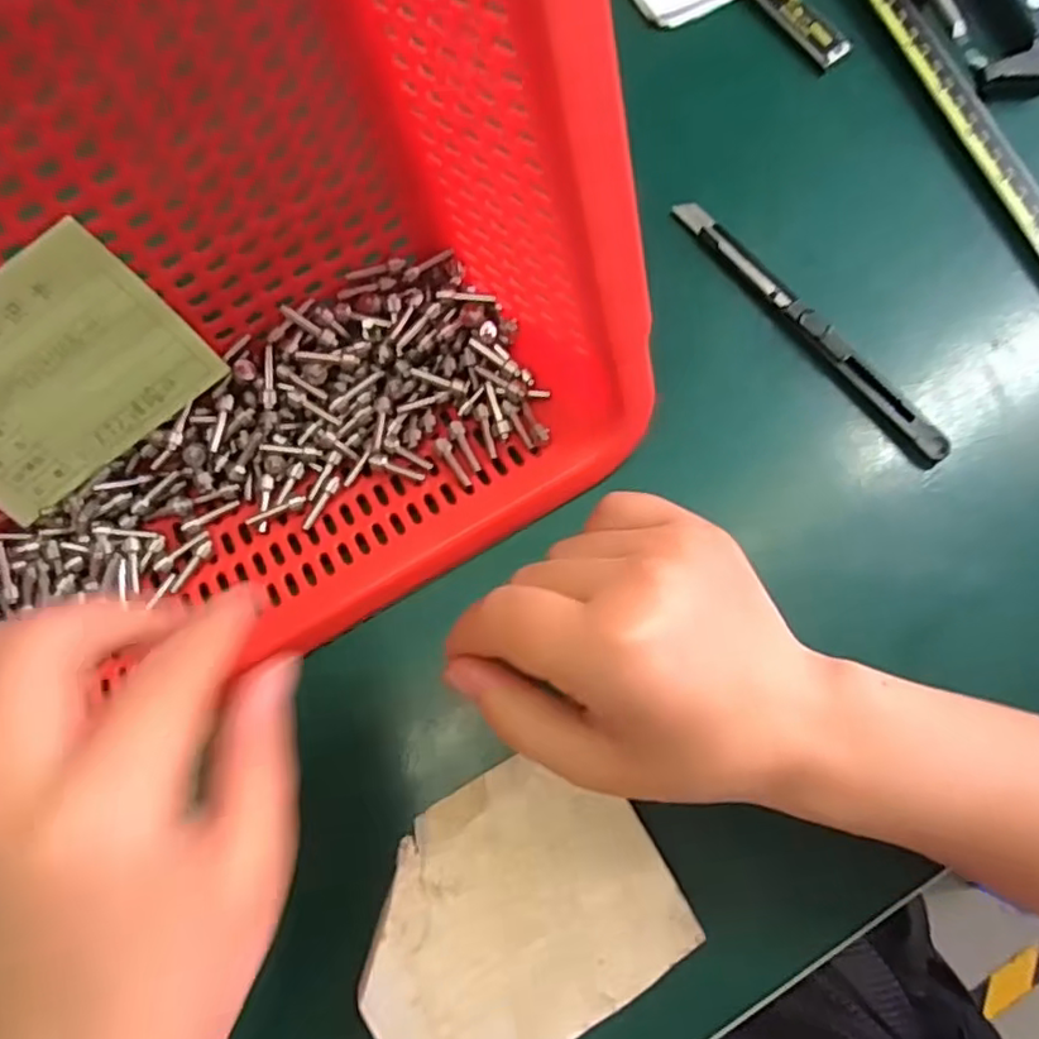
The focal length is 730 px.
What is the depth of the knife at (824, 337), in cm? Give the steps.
Edges: (682, 203), (942, 462)
Real size across the view ≈ 15.1 cm
Size in pixels = sqrt((942 - 682)^2 + (462 - 203)^2) = 367 px
Distance = focal length * real size / size in pixels = 730 * 15.1 / 367 = 30.0 cm
